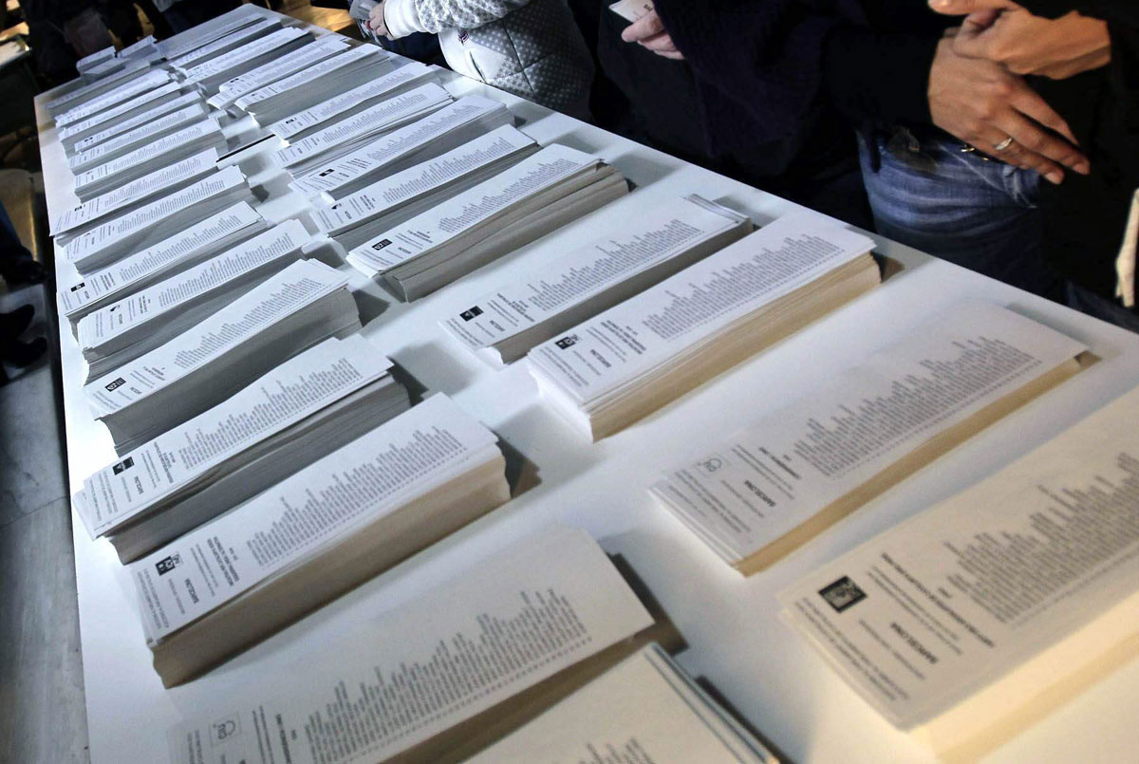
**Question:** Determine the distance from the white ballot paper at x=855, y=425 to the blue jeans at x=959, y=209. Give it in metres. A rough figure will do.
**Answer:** Approximately 0.37 m.

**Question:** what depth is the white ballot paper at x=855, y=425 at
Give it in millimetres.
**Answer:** Its depth is about 784 mm.

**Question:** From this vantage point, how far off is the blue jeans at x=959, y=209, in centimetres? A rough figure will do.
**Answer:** Close to 108 cm.

